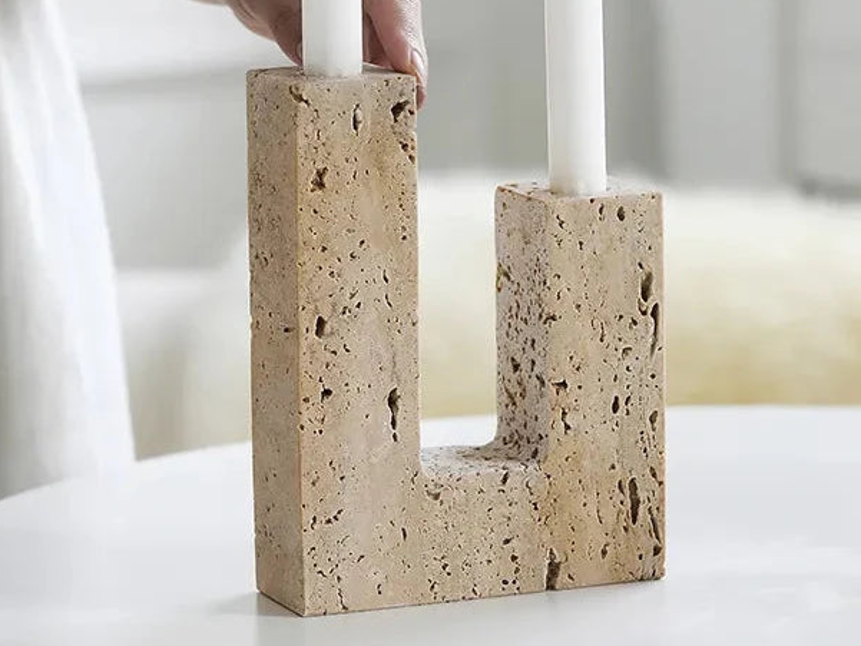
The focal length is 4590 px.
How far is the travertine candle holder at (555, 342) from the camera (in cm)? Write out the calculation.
Endpoints: (405, 74), (405, 607)
Physical size ≈ 19.7 cm
Apparent size = 607 - 74 = 533 px
Distance from the camera = focal length * physical size / apparent size = 4590 * 19.7 / 533 = 169.6 cm
